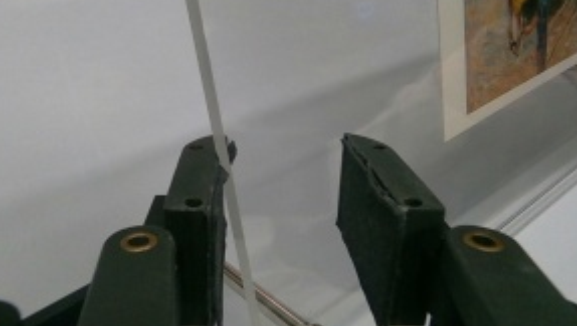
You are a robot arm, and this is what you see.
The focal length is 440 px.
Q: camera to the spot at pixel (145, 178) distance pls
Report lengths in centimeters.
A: 17.4 centimeters
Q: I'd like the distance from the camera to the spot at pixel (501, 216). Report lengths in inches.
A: 8.7 inches
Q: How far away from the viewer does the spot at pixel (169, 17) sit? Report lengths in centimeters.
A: 25.0 centimeters
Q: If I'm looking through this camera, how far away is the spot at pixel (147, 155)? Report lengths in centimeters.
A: 18.2 centimeters
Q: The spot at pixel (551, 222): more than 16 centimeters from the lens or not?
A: Yes
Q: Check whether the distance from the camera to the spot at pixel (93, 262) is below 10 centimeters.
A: No
